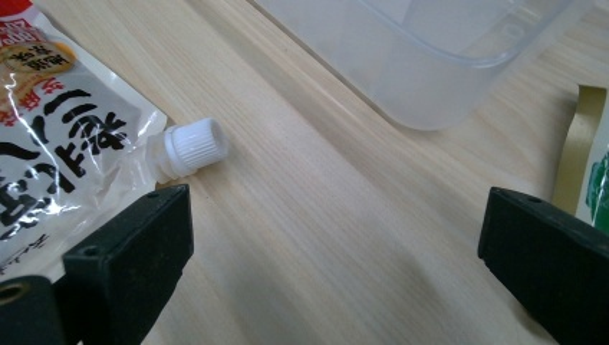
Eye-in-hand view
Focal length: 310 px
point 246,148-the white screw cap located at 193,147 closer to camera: the white screw cap located at 193,147
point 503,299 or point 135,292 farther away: point 503,299
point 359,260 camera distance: 0.12 metres
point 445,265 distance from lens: 0.12 metres
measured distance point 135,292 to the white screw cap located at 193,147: 0.06 metres
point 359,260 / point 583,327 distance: 0.07 metres
